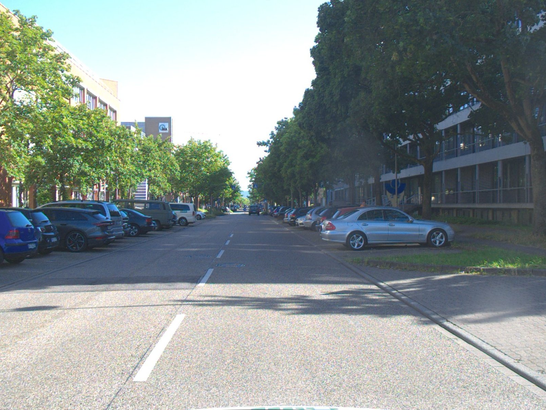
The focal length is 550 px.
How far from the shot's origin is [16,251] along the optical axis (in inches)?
543

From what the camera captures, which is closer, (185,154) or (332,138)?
(332,138)

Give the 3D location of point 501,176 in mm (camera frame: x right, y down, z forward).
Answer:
(16062, -1926, 38931)

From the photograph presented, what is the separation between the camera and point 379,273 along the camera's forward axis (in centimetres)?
1269

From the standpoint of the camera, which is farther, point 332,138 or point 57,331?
point 332,138

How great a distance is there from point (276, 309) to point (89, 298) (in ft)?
11.0

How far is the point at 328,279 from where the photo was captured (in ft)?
39.1

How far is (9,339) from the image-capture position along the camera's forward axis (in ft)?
21.4

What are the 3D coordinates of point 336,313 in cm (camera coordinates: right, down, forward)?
(94, 152, 816)

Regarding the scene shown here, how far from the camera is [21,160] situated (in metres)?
29.1

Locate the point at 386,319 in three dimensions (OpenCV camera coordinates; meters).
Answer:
(1.58, 1.52, 7.74)

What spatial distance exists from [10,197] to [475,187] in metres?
36.4

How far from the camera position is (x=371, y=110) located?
69.9 feet

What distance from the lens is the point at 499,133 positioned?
25.1 metres

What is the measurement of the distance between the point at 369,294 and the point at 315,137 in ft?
61.3

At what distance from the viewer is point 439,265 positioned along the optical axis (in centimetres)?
1235

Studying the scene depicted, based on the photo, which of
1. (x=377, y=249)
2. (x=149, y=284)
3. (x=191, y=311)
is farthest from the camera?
(x=377, y=249)

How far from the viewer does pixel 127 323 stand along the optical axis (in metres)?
7.18

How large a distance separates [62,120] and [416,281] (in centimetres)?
2184

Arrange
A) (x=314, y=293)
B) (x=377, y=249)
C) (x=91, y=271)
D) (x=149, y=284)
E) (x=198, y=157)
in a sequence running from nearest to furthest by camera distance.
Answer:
(x=314, y=293)
(x=149, y=284)
(x=91, y=271)
(x=377, y=249)
(x=198, y=157)

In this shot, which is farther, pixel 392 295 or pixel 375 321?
pixel 392 295

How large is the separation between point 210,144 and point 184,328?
68.5 meters

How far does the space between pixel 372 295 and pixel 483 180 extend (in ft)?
125
